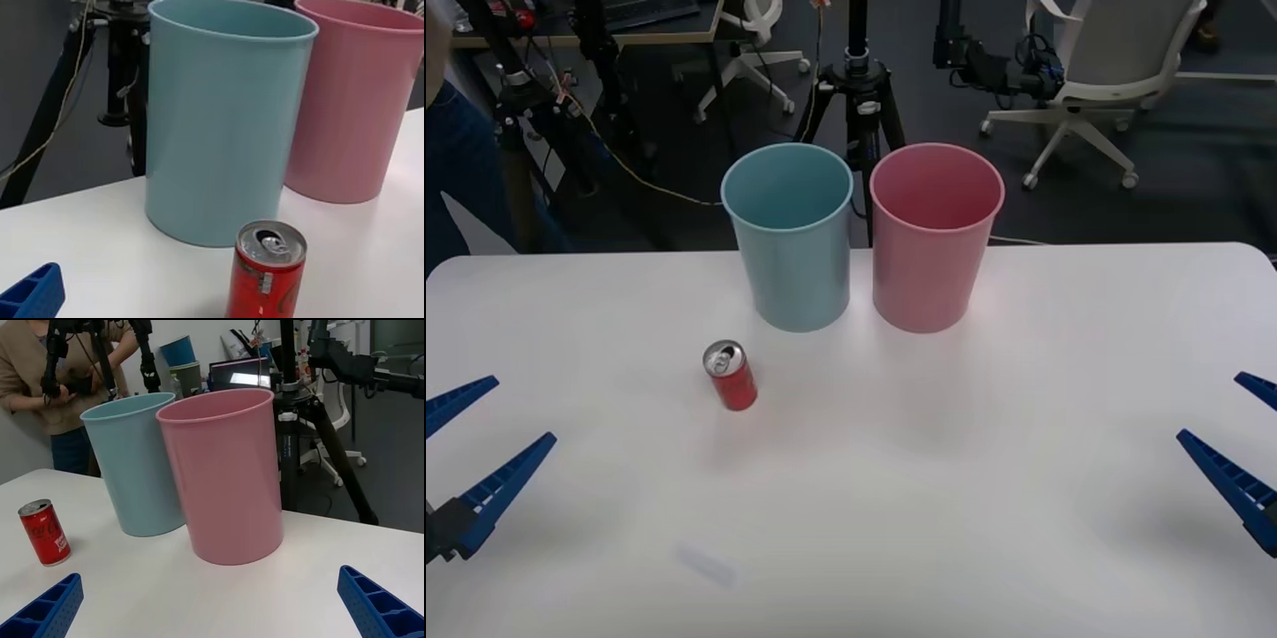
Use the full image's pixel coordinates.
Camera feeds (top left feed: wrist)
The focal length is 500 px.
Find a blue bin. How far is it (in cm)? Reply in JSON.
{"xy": [222, 119], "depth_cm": 44.2}
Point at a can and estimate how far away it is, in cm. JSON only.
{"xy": [264, 294], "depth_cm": 34.9}
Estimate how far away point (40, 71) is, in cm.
322.0
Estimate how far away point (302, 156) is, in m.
0.606
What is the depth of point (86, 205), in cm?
54.2
